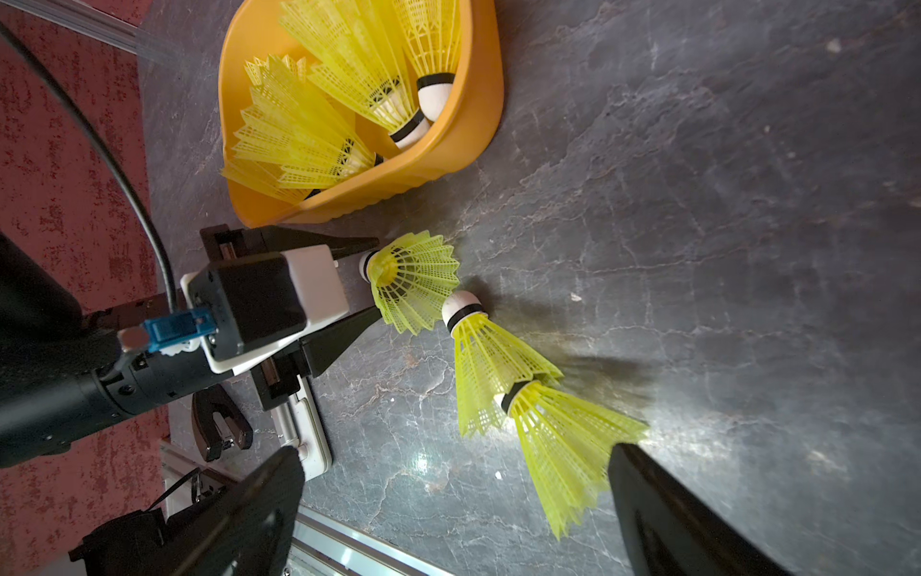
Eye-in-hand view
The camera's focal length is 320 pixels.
[request] I want to know the distance between the gripper fingertips and the shuttlecock at x=410, y=270. Roughly is fine. Reply in plain English.
[reply] About 0.15 meters.
[request] Find the distance between the orange-yellow plastic storage box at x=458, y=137 and the camera. Roughly is fine. Reply in plain English.
[reply] Depth: 0.17 meters.
[request] Sighting down the gripper, is the orange-yellow plastic storage box within 0.03 meters of that line?
[reply] No.
